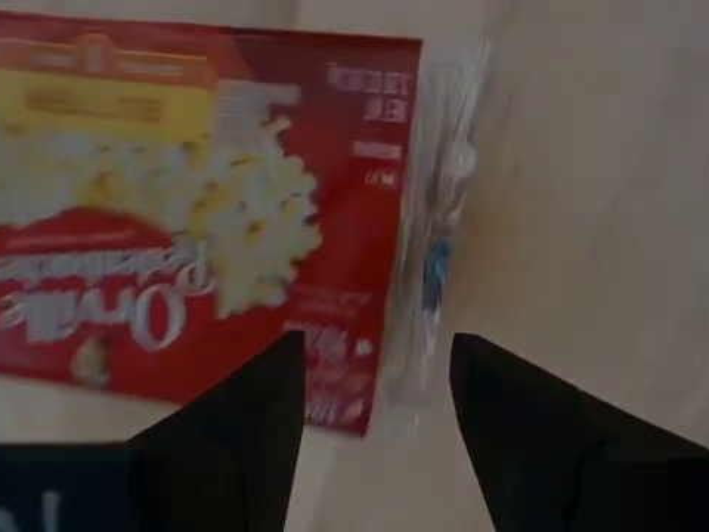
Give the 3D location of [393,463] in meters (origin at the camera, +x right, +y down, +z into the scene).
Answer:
(0.013, 0.064, 0.154)

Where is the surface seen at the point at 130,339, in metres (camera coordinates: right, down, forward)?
(-0.067, 0.022, 0.141)

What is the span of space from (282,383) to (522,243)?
87 mm

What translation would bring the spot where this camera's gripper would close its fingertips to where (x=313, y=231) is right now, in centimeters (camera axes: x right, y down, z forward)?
(-1.8, -2.9, 1.6)

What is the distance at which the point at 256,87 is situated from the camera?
12.2 centimetres

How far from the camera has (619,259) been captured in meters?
0.14

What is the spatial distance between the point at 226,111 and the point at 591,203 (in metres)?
0.10

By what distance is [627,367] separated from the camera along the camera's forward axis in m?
0.14

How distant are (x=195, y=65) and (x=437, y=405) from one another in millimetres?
119

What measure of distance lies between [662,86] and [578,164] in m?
0.03

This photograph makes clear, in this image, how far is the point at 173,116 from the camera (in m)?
0.12

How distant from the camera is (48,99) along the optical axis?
0.13m

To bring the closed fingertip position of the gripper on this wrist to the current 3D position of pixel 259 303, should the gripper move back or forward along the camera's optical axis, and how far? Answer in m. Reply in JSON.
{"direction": "forward", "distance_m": 0.026}

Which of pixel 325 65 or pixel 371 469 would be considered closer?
pixel 325 65

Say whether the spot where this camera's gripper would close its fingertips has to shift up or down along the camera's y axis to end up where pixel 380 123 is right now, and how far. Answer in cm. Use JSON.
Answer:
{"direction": "up", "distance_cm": 5.6}

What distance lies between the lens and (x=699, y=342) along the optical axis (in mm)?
141

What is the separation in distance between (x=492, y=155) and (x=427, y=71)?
28mm

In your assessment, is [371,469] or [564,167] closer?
[564,167]

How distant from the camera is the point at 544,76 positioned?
0.13 metres

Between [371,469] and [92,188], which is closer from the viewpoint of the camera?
[92,188]

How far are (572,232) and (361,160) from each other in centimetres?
6.3

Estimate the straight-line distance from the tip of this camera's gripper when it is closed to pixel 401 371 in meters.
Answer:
0.04

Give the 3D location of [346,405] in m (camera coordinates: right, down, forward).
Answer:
(-0.002, 0.040, 0.136)

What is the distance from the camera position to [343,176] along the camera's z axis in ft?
0.41

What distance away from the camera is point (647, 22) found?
0.405 ft
